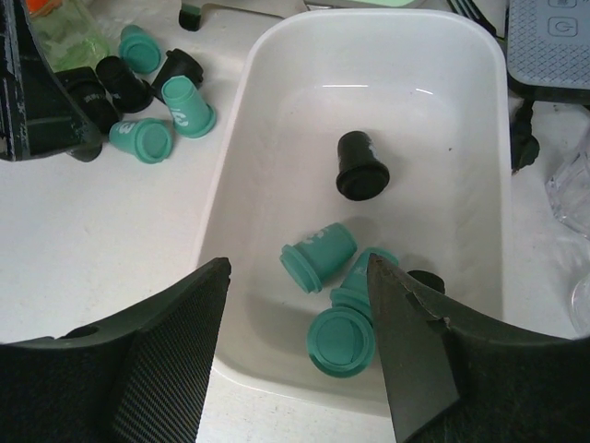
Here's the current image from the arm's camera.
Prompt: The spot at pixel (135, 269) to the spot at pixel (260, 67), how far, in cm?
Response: 17.2

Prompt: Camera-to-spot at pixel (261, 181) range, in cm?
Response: 27.0

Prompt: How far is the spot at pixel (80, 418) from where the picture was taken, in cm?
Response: 5.8

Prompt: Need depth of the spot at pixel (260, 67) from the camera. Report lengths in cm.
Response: 24.9

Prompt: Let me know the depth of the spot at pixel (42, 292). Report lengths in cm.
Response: 27.4

